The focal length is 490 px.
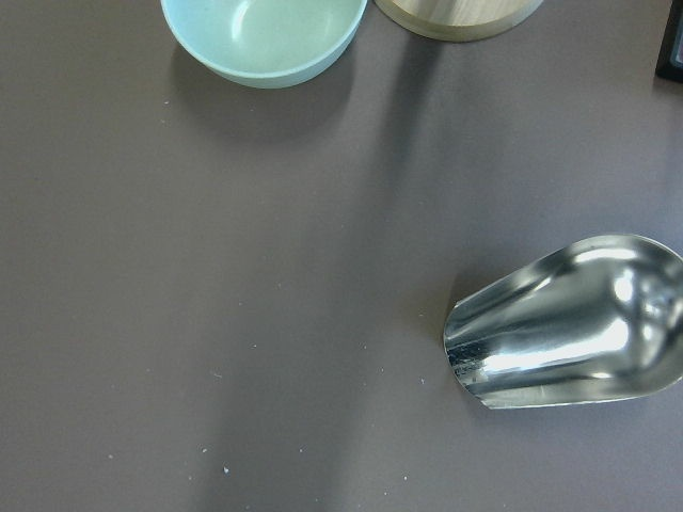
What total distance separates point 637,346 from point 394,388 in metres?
0.15

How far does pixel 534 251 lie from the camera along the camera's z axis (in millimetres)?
335

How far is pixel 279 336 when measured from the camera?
0.34 meters

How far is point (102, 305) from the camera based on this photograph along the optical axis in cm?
34.5

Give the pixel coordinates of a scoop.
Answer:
(565, 325)

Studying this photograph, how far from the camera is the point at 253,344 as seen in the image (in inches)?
13.24

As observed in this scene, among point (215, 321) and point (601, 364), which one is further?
point (215, 321)

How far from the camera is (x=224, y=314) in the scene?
13.39 inches

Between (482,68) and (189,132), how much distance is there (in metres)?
0.22

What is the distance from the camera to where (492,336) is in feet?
1.03

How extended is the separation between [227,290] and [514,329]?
0.629 ft

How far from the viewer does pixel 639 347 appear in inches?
11.71

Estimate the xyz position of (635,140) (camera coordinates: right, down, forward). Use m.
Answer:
(0.203, -0.079, 0.341)

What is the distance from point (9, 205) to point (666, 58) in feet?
1.56

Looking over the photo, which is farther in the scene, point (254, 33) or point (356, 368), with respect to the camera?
point (254, 33)

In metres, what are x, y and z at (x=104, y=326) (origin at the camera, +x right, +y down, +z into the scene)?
(-0.166, 0.050, 0.343)

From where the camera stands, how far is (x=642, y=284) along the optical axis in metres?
0.30

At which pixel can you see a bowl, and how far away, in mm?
(261, 33), 359 mm
